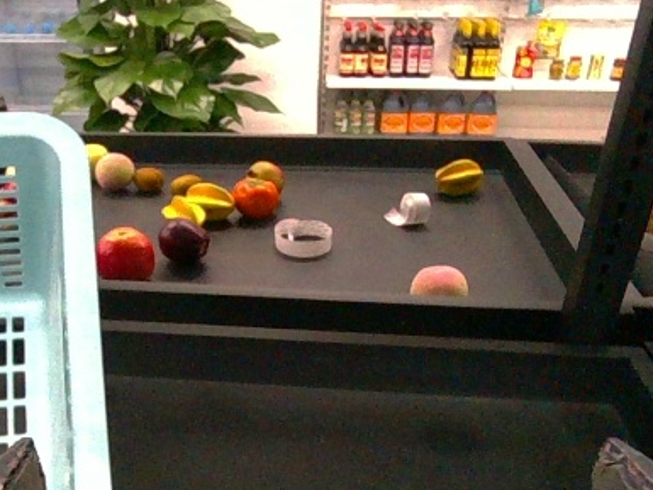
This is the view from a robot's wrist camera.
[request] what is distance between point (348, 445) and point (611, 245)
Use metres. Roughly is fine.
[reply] 0.36 metres
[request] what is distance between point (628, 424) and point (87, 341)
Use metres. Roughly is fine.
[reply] 0.65 metres
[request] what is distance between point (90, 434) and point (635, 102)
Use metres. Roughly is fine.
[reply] 0.62 metres
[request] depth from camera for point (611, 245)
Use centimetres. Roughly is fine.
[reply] 77 centimetres
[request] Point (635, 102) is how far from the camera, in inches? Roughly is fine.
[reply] 28 inches
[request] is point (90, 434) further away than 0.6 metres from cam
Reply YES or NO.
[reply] NO
